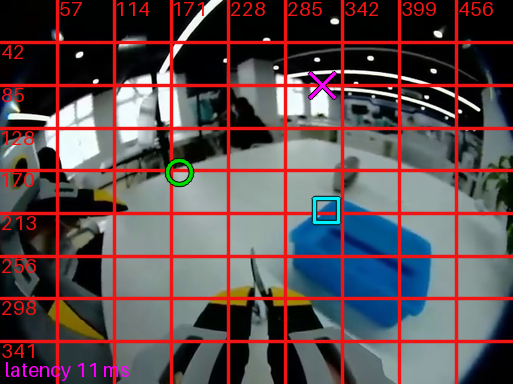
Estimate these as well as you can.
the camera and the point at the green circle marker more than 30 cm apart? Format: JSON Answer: {"estimate": true}
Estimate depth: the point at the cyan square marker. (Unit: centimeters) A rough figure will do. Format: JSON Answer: {"estimate_cm": 22}
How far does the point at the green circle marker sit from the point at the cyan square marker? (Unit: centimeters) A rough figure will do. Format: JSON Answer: {"estimate_cm": 54}
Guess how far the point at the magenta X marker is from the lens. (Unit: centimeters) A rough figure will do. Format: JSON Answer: {"estimate_cm": 469}
